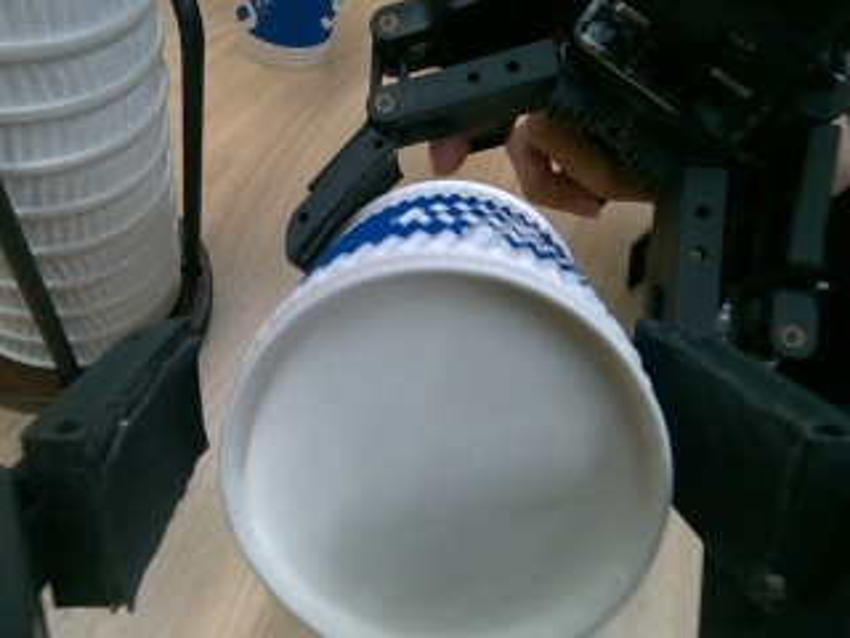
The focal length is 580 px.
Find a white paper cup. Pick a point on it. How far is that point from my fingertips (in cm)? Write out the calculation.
Where the fingertips would meet: pixel (400, 357), depth ≈ 11.4 cm
White paper cup: pixel (447, 461), depth ≈ 7.1 cm
Forward = object depth - fingertip depth = 7.1 - 11.4 = -4.3 cm
Right of the fingertips ≈ 0.2 cm
Down from the fingertips ≈ 1.0 cm
Straight-line distance = √(forward² + right² + down²) = √((-4.3)² + 0.2² + 1.0²) = 4.4 cm
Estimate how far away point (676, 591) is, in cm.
21.2
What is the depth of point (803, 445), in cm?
6.0
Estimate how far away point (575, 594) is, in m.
0.073
